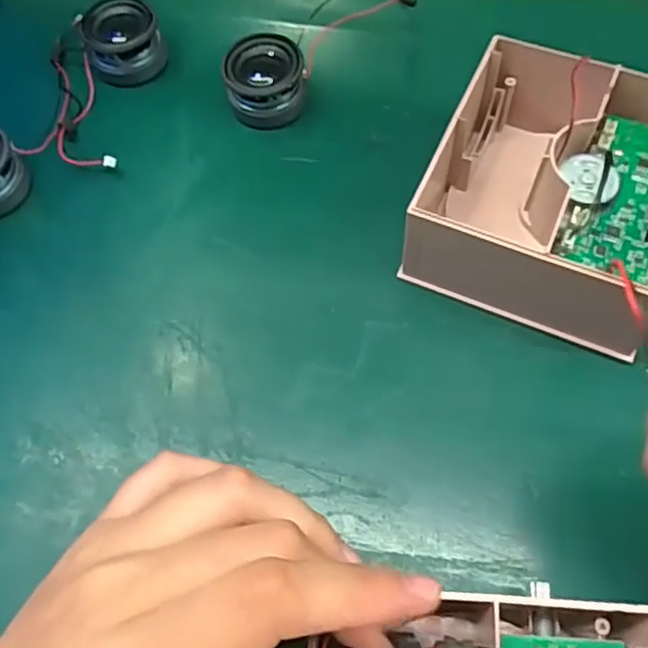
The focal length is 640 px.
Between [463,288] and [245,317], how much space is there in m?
0.097

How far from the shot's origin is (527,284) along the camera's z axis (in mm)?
278

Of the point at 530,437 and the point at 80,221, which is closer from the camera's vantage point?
the point at 530,437

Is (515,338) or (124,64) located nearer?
(515,338)

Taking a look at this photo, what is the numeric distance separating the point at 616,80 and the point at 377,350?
0.147 meters

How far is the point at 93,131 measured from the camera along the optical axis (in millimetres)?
328

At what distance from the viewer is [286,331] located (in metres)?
0.279

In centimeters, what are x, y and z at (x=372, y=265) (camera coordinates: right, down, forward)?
(2.2, -2.6, 29.0)

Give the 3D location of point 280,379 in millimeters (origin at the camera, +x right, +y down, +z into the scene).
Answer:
(-18, 23, 269)

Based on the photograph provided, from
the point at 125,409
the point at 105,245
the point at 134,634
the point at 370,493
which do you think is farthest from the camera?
the point at 105,245

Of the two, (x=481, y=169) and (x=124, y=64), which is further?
(x=124, y=64)

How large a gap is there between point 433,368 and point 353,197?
3.58 inches

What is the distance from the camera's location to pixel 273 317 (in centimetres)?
28.2

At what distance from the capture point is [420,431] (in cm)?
26.0

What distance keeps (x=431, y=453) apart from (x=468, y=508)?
25mm

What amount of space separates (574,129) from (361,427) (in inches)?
5.70

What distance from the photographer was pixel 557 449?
0.825 feet

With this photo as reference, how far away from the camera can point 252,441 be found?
0.844ft

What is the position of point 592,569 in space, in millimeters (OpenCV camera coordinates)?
(96, 88, 230)

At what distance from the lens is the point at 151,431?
268 mm

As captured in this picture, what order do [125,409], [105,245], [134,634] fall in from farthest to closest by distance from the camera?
[105,245]
[125,409]
[134,634]

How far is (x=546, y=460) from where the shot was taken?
0.250m

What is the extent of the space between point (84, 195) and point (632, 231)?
0.806 feet
